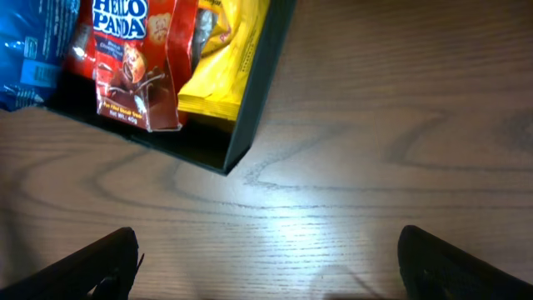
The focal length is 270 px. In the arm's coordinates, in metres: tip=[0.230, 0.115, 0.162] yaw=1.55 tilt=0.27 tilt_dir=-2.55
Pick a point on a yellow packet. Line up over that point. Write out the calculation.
Yellow packet: at (211, 94)
Going straight down, the gripper lands at: (293, 147)
Error right in the image ≈ -0.054 m
Error up in the image ≈ 0.051 m
Image right, in the arm's axes = (cos(yaw), sin(yaw)) = (cos(1.55), sin(1.55)) = (0.021, 1.000)
Image up, in the arm's axes = (-sin(yaw), cos(yaw)) = (-1.000, 0.021)
Move = error right × image right + error up × image up = -0.054 × (0.021, 1.000) + 0.051 × (-1.000, 0.021) = (-0.052, -0.053) m
New position = tip + move = (0.230, 0.115) + (-0.052, -0.053) = (0.178, 0.062) m
Length of the move = √((-0.052)² + (-0.053)²) = 0.074 m
Lined up to begin with (within 0.02 m)? 0.074 ≥ 0.02, so no
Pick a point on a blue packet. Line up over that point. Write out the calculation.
Blue packet: at (37, 21)
Going straight down, the gripper lands at: (293, 147)
Error right in the image ≈ -0.168 m
Error up in the image ≈ 0.100 m
Image right, in the arm's axes = (cos(yaw), sin(yaw)) = (cos(1.55), sin(1.55)) = (0.021, 1.000)
Image up, in the arm's axes = (-sin(yaw), cos(yaw)) = (-1.000, 0.021)
Move = error right × image right + error up × image up = -0.168 × (0.021, 1.000) + 0.100 × (-1.000, 0.021) = (-0.104, -0.166) m
New position = tip + move = (0.230, 0.115) + (-0.104, -0.166) = (0.126, -0.051) m
Length of the move = √((-0.104)² + (-0.166)²) = 0.196 m
Lined up to begin with (within 0.02 m)? 0.196 ≥ 0.02, so no
